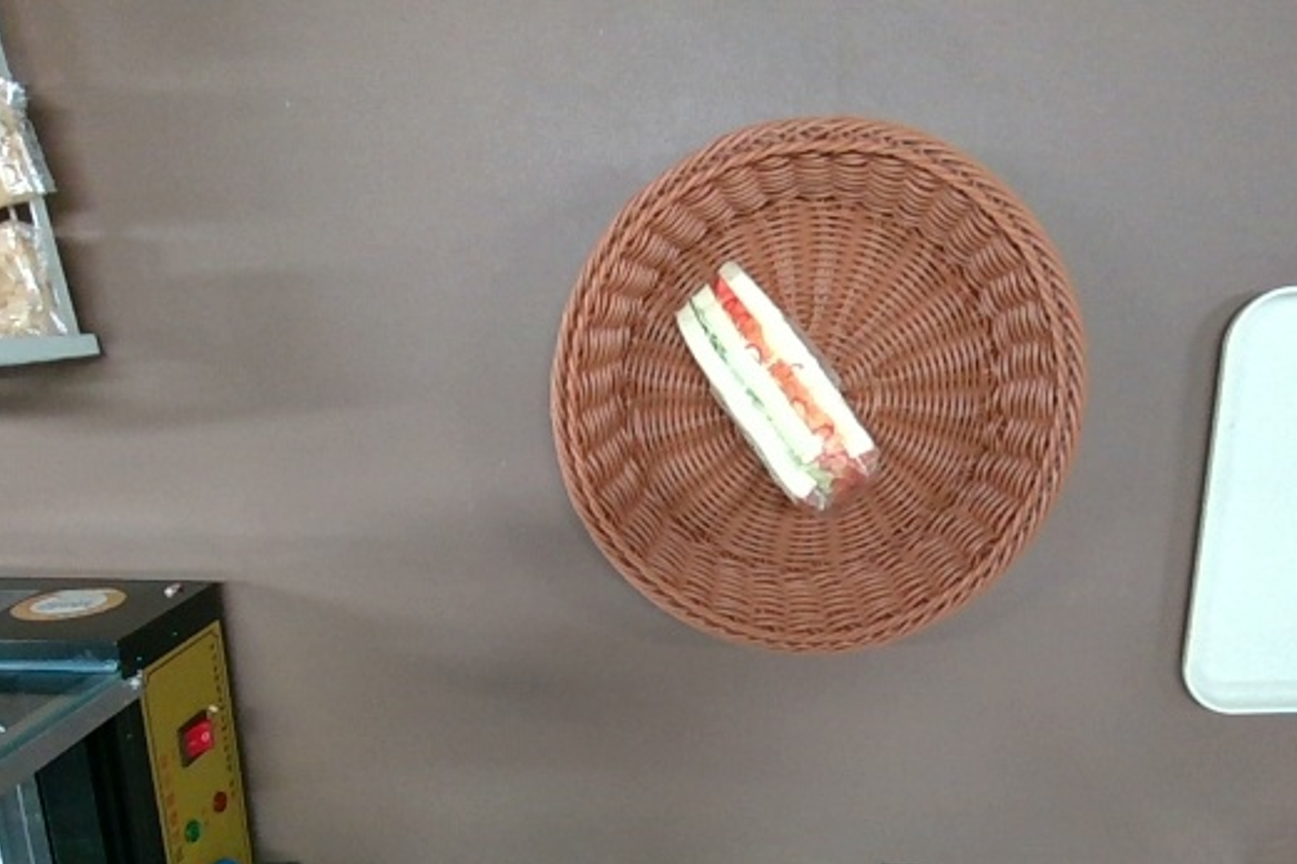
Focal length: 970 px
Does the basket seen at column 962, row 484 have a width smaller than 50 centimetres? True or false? True
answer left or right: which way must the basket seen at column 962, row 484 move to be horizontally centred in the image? left
